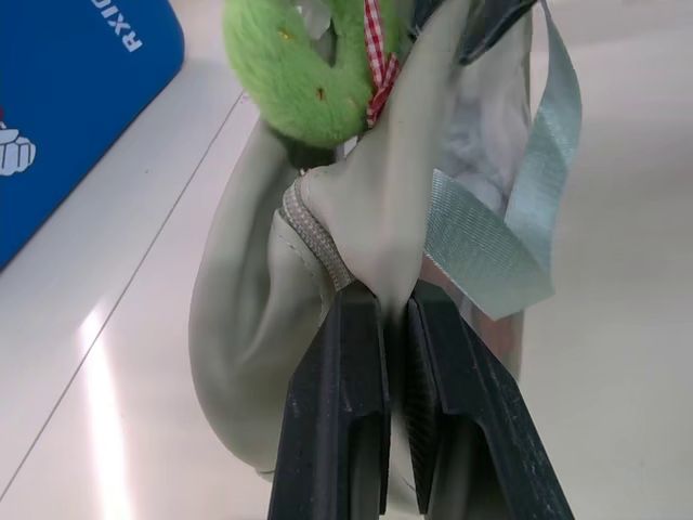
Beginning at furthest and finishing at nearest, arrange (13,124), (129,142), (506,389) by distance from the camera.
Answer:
(129,142) → (13,124) → (506,389)

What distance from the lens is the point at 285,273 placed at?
94 millimetres

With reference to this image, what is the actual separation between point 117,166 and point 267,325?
1.274 ft

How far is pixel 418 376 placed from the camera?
6.9cm

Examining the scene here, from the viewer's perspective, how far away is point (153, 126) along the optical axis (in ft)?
1.399

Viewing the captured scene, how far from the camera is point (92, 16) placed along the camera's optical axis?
37.7cm

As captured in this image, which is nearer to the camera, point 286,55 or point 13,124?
point 286,55

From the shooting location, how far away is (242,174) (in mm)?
101

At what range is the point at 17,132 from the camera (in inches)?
13.62

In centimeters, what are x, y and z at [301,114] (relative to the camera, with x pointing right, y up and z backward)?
(-1.0, 3.4, -9.9)

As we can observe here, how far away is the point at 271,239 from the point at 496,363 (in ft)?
0.179

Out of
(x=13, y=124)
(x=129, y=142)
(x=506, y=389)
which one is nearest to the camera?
(x=506, y=389)

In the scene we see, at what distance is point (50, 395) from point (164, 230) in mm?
138

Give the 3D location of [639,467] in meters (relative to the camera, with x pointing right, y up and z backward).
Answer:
(0.117, -0.082, -0.168)

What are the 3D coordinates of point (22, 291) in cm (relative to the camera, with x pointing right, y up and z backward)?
(-26.6, -2.5, -34.5)

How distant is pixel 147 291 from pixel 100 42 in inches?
9.95

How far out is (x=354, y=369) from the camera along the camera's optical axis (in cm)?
6.4

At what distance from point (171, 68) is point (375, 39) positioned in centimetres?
42.7

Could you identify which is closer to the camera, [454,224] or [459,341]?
[459,341]

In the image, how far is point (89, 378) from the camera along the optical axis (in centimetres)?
27.7

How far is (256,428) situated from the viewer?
9.3cm

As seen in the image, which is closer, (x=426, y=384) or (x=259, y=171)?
(x=426, y=384)

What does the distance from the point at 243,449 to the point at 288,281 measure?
0.039 meters
